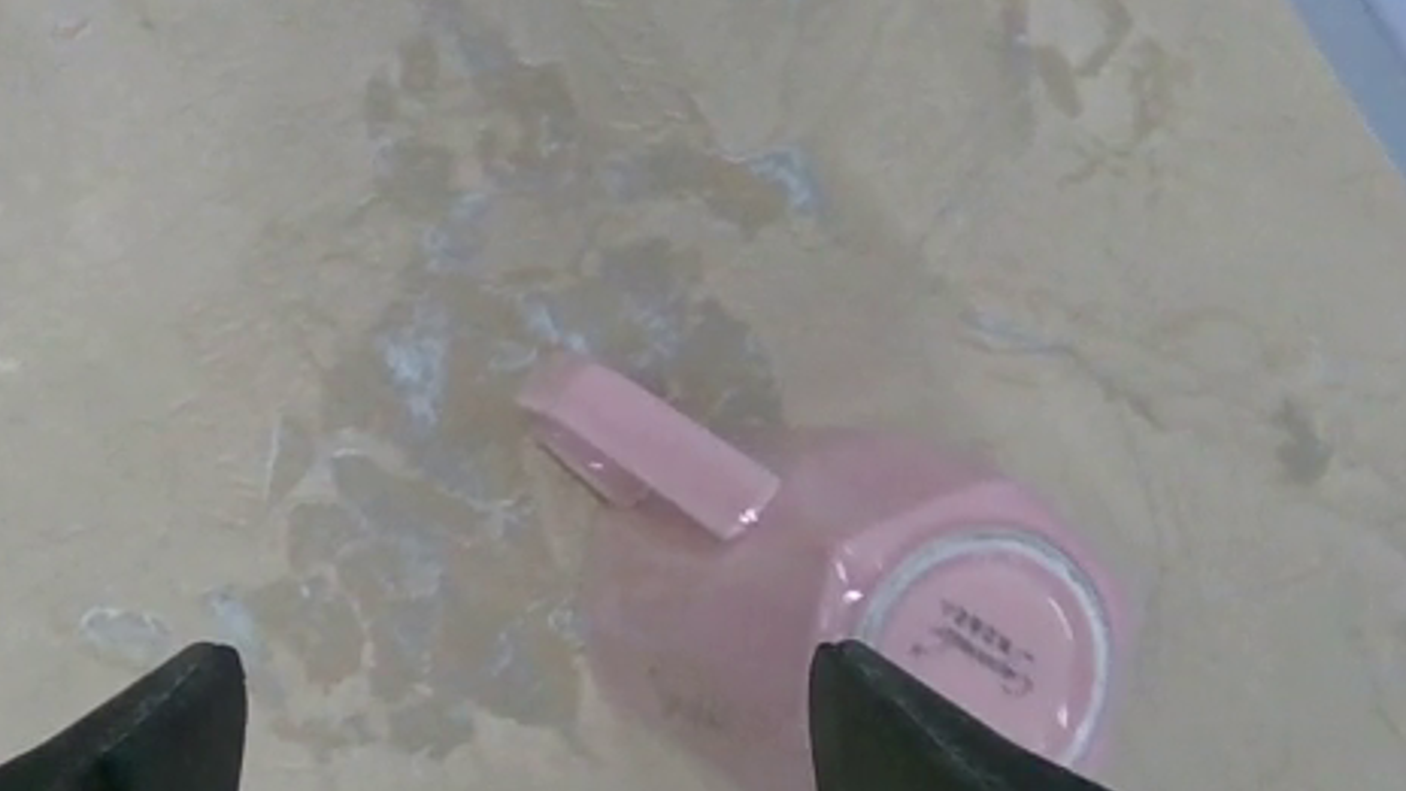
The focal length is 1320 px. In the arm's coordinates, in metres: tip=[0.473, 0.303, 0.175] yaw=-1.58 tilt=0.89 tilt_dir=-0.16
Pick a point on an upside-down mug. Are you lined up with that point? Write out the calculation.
Upside-down mug: pixel (913, 616)
Where the gripper would land if lowered vertically: (403, 581)
Error right in the picture ~ 0.073 m
Error up in the picture ~ 0.000 m
Picture right, in the arm's axes = (cos(yaw), sin(yaw)) = (cos(-1.58), sin(-1.58)) = (-0.009, -1.000)
Picture up, in the arm's axes = (-sin(yaw), cos(yaw)) = (1.000, -0.009)
Move = error right * picture right + error up * picture up = 0.073 * (-0.009, -1.000) + 0.000 * (1.000, -0.009) = (-0.001, -0.073) m
New position = tip + move = (0.473, 0.303) + (-0.001, -0.073) = (0.472, 0.230) m
Distance to move = sqrt((-0.001)**2 + (-0.073)**2) = 0.073 m
Lined up (within 0.02 m)? 0.073 >= 0.02, so no
